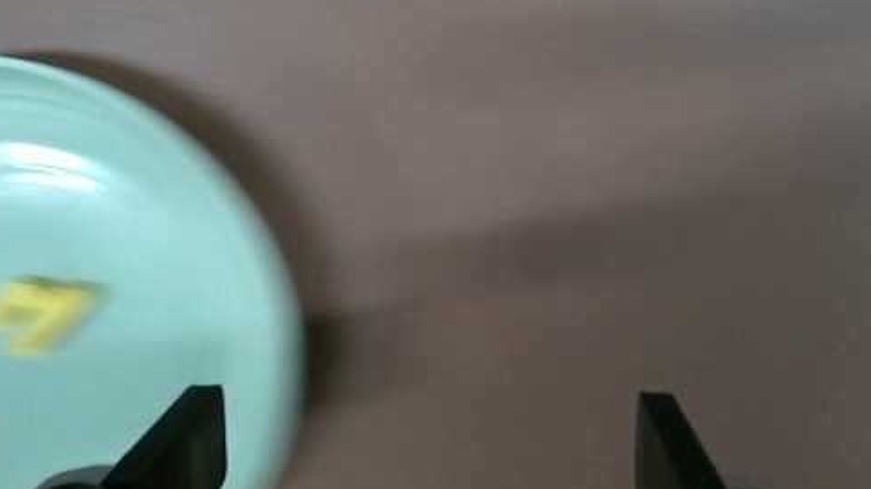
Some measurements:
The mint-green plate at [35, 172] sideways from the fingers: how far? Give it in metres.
left by 0.145m
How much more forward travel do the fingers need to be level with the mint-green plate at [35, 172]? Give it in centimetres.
8.4cm
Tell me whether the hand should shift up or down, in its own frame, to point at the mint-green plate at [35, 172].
up
